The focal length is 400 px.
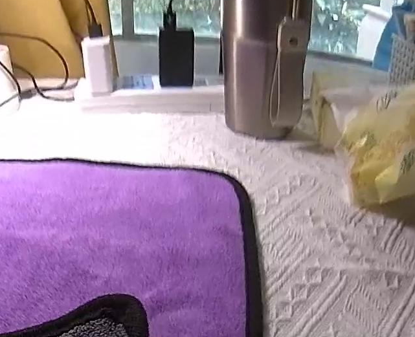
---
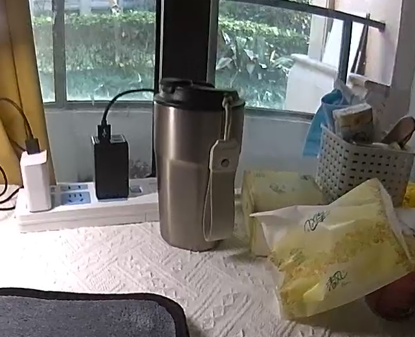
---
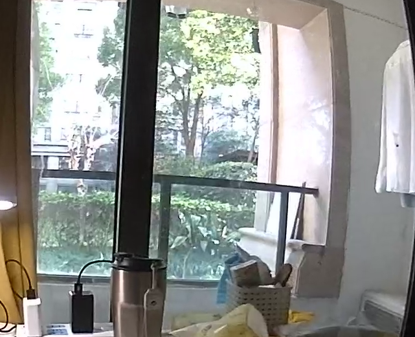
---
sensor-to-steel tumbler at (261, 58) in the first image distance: 0.36 m
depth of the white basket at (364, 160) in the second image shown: 0.43 m
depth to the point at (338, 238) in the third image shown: 2.41 m
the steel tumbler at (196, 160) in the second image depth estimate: 0.37 m
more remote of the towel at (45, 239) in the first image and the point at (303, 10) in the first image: the point at (303, 10) in the first image
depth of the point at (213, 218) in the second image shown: 0.39 m
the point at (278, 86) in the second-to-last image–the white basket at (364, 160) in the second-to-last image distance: 2.25 m
